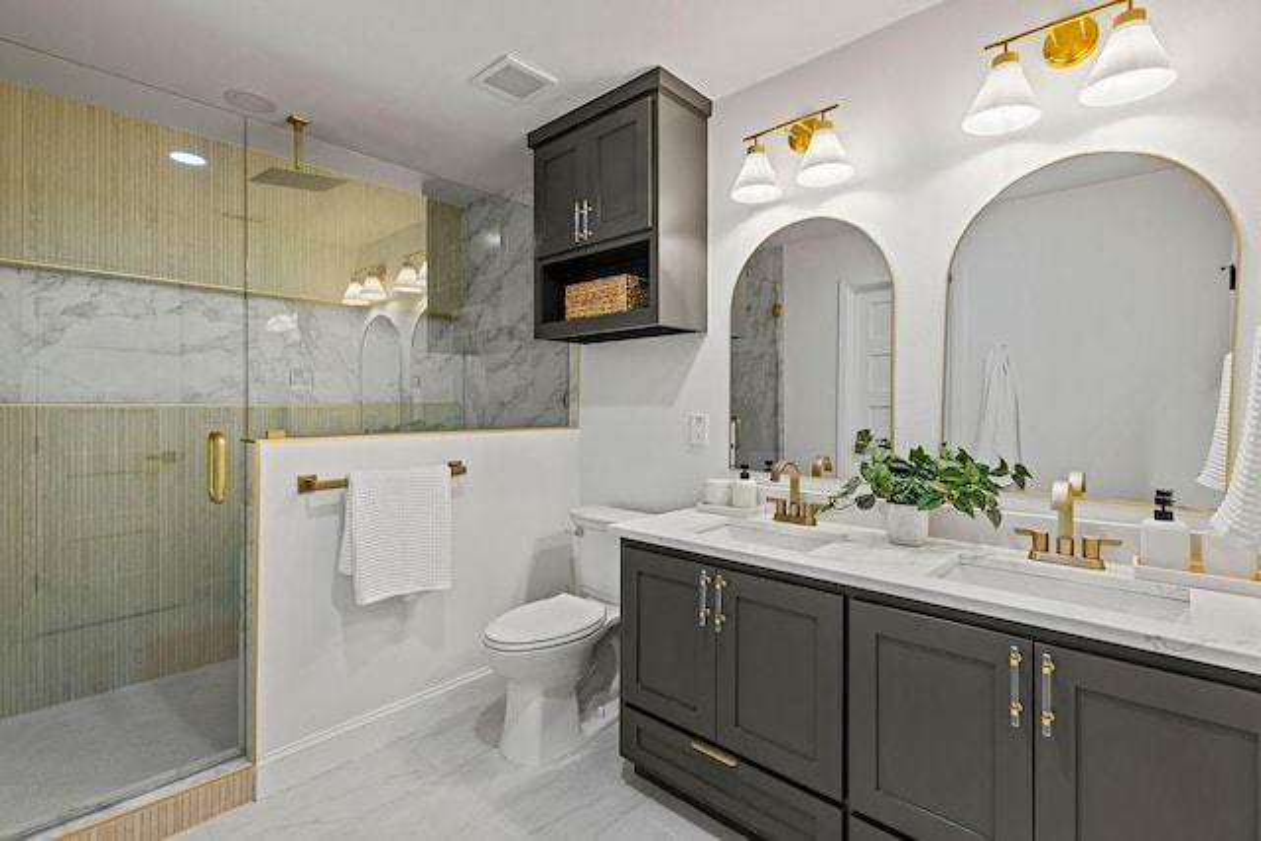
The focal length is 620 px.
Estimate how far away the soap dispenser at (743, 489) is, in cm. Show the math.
Edge pixels: (746, 465), (743, 508)
Real span ~ 15.4 cm
Span in pixels = sqrt((746 - 743)**2 + (508 - 465)**2) = 43 px
Depth = focal length * real span / span in pixels = 620 * 15.4 / 43 = 222.0 cm
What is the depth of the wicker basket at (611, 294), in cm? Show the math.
Edge pixels: (563, 301), (648, 289)
Real span ~ 33.2 cm
Span in pixels = sqrt((648 - 563)**2 + (301 - 289)**2) = 86 px
Depth = focal length * real span / span in pixels = 620 * 33.2 / 86 = 239.3 cm
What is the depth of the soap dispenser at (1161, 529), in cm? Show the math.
Edge pixels: (1164, 488), (1164, 569)
Real span ~ 18.1 cm
Span in pixels = 569 - 488 = 81 px
Depth = focal length * real span / span in pixels = 620 * 18.1 / 81 = 138.5 cm
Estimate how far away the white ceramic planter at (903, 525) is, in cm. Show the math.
Edge pixels: (884, 525), (929, 525)
Real span ~ 12.8 cm
Span in pixels = 929 - 884 = 45 px
Depth = focal length * real span / span in pixels = 620 * 12.8 / 45 = 176.4 cm
